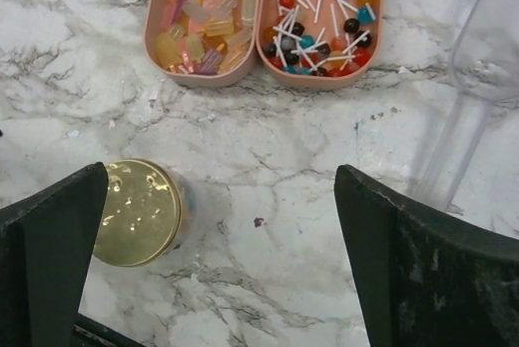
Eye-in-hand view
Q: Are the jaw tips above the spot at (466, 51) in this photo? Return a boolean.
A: False.
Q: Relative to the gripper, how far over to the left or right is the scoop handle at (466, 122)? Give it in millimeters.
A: Around 191 millimeters to the right.
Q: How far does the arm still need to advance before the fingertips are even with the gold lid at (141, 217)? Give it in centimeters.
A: About 5.9 centimeters along the axis.
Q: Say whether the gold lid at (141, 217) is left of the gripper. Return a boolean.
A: True
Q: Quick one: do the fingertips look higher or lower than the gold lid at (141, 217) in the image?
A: The fingertips are higher in the image.
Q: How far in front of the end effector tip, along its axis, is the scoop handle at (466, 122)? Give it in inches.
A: That'd be 4.6 inches.
